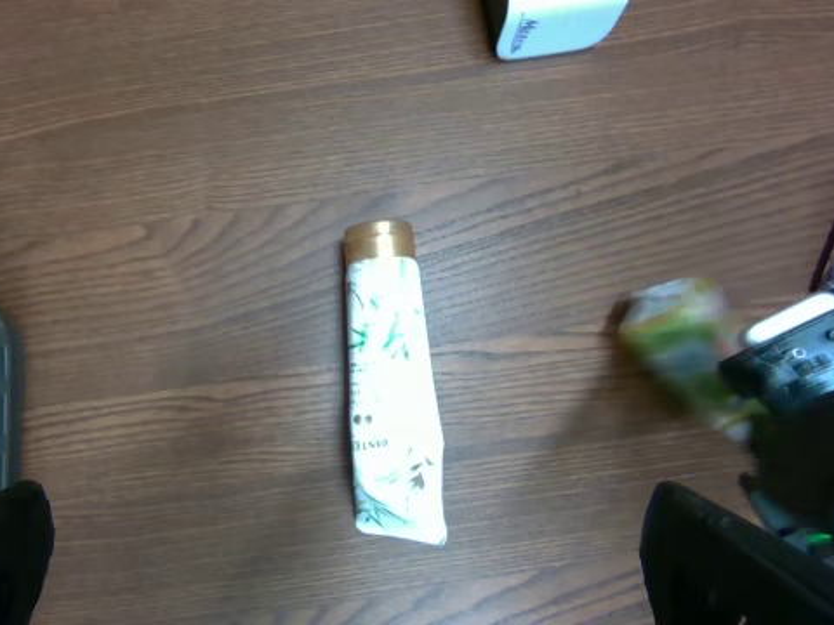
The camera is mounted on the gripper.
The side of the gripper that the green packet is on is the right.
With respect to the fingers, the white plastic tube seen at (393,401) is located on the right.
From the viewpoint of this photo, the white plastic tube seen at (393,401) is 36 cm away.
Along where the gripper points, the separation between its tips and the green packet is 24 cm.
